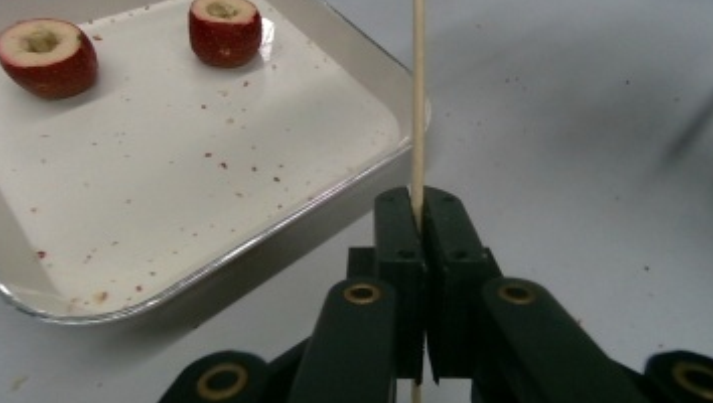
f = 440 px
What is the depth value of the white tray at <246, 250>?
The white tray at <246, 250> sits about 0.126 m away.
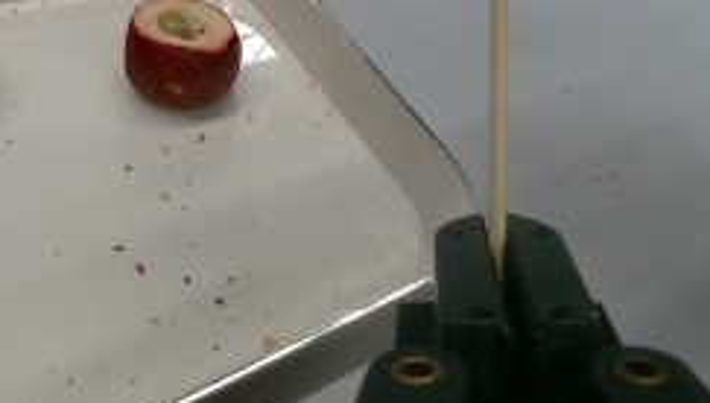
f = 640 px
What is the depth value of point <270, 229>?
Point <270, 229> sits about 0.166 m away.
